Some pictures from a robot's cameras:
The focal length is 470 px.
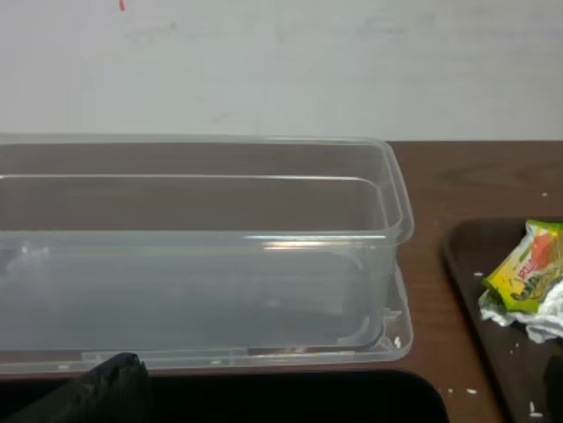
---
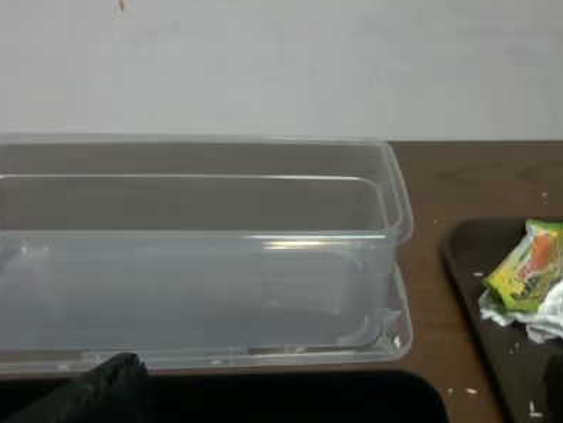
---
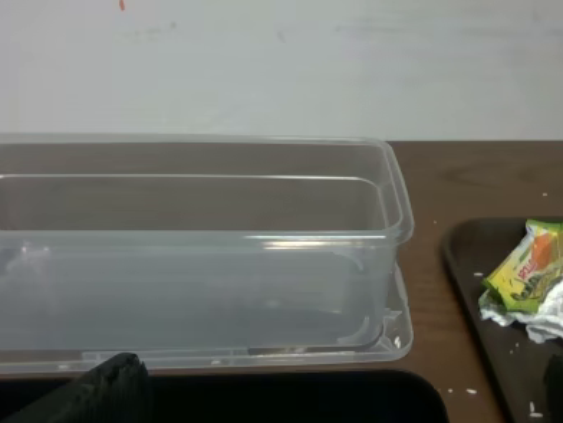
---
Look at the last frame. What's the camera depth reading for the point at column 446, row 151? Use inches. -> 22.4
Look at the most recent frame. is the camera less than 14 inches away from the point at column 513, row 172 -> no
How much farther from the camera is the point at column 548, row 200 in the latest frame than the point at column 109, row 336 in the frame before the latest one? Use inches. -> 5.6
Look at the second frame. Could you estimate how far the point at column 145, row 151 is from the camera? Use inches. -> 15.0
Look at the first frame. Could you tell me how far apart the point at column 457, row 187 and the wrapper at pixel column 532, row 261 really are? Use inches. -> 6.5
